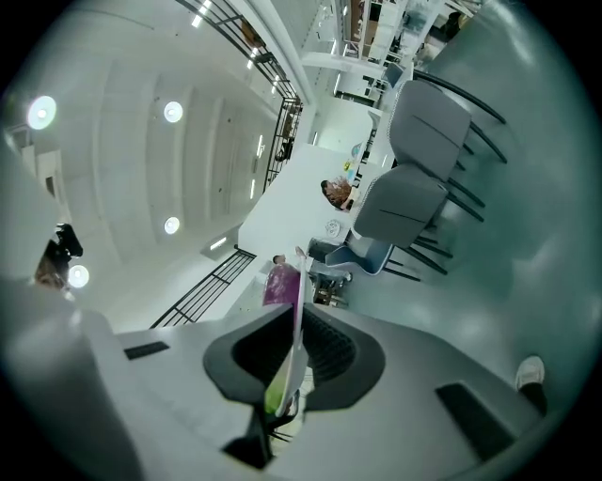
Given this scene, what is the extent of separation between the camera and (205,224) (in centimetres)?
651.3

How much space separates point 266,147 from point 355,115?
198.22 inches

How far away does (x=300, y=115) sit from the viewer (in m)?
4.658

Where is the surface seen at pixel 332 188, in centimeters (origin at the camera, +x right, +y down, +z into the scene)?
(29.0, -42.7, 117.0)

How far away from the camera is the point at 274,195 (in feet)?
14.473

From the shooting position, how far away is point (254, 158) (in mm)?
7841

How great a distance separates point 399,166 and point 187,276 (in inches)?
224.74

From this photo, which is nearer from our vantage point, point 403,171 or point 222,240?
point 403,171

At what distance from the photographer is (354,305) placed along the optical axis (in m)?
2.261

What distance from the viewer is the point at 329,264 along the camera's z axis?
1.197 metres

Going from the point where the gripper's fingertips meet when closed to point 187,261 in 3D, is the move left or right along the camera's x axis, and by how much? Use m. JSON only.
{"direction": "left", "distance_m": 4.196}

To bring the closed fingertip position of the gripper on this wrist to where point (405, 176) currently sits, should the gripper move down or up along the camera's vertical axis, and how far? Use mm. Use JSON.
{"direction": "up", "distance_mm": 325}

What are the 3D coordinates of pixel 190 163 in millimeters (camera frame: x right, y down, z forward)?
(-4443, -3035, 4602)

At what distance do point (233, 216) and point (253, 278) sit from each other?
16.167 feet

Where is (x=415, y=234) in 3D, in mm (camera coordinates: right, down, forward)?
(666, -19, 680)

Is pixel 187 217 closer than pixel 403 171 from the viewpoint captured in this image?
No

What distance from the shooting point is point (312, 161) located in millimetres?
3675

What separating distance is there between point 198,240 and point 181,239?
77.4 centimetres

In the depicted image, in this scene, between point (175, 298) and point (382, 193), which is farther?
point (175, 298)

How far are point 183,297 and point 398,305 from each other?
493.4 cm

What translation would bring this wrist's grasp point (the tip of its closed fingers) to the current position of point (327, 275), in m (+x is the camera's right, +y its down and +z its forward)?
(0.641, 0.783, 2.916)

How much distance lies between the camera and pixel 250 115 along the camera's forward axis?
578.0 centimetres

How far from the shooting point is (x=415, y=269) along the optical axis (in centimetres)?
116.1

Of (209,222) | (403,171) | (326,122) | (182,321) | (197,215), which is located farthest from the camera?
(209,222)

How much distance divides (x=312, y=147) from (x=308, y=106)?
8.309 feet

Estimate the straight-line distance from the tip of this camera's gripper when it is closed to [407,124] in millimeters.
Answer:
757

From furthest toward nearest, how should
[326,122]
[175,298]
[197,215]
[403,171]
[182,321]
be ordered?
[197,215], [326,122], [175,298], [182,321], [403,171]
